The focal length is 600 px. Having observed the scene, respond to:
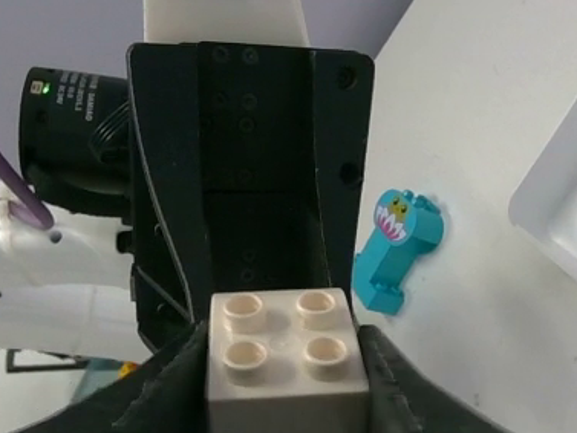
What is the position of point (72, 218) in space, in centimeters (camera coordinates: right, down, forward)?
(-12.5, 0.1, 35.4)

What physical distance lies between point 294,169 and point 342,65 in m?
0.039

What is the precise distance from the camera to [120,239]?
0.352 meters

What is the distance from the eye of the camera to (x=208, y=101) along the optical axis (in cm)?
20.9

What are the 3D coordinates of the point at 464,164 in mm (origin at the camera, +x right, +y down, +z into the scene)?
(147, -43, 503)

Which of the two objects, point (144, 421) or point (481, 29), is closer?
point (144, 421)

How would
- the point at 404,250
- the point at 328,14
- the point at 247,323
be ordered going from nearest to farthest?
the point at 247,323
the point at 404,250
the point at 328,14

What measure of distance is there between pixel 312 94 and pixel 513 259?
285 millimetres

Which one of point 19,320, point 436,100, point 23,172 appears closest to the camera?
point 23,172

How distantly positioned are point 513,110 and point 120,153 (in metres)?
0.321

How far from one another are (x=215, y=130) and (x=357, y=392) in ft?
0.409

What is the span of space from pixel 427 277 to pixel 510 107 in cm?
15.1

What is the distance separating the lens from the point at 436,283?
1.610 feet

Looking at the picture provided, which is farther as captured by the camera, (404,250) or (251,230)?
(404,250)

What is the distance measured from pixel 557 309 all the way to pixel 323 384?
323mm

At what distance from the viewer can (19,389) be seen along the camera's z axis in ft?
7.744

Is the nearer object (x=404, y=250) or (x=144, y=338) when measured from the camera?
(x=144, y=338)

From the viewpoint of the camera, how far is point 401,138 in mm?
590

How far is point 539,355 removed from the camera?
38.6cm

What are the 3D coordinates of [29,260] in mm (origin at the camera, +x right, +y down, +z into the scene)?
(-154, 27, 361)

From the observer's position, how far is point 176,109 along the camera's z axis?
193 millimetres

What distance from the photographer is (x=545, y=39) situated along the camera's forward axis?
1.513ft

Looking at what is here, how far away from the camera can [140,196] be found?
0.210m
